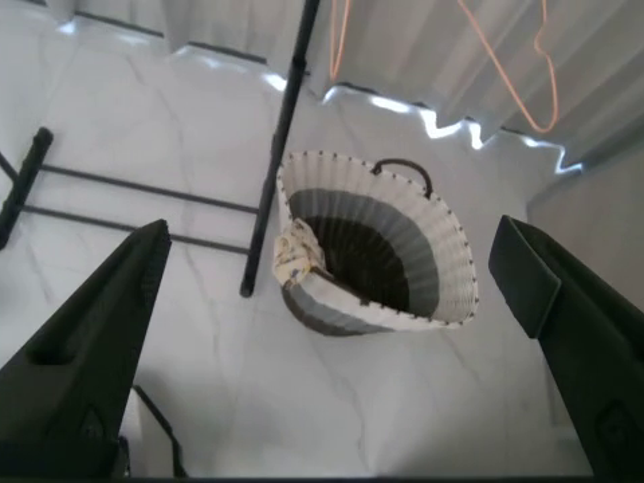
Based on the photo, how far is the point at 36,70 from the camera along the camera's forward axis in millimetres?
1416

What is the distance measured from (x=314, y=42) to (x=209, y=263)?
2.697 ft

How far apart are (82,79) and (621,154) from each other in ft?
5.93

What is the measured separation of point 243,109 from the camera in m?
1.55

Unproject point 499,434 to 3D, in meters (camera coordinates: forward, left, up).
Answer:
(1.332, -0.535, -0.582)

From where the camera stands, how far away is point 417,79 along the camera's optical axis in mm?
1590

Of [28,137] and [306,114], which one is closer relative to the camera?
[28,137]

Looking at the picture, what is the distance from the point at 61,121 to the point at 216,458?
3.790 feet

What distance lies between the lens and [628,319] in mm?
148

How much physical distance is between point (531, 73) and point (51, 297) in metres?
1.64

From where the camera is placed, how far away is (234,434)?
1.17m

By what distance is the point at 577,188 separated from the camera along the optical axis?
151.2 centimetres

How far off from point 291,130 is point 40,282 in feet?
3.08

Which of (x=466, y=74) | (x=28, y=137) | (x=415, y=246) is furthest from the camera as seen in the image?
(x=466, y=74)

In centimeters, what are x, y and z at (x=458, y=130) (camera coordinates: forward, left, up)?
(174.5, -53.4, 43.7)

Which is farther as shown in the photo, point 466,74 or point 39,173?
point 466,74

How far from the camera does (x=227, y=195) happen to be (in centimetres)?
141.7

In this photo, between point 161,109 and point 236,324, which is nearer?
point 236,324

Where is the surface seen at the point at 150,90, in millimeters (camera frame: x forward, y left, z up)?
(1491, 603, 531)

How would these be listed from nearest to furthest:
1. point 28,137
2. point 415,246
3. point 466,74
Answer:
point 415,246 < point 28,137 < point 466,74

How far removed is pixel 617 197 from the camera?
53.60 inches

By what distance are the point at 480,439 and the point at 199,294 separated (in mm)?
946

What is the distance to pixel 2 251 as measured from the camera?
3.884 feet
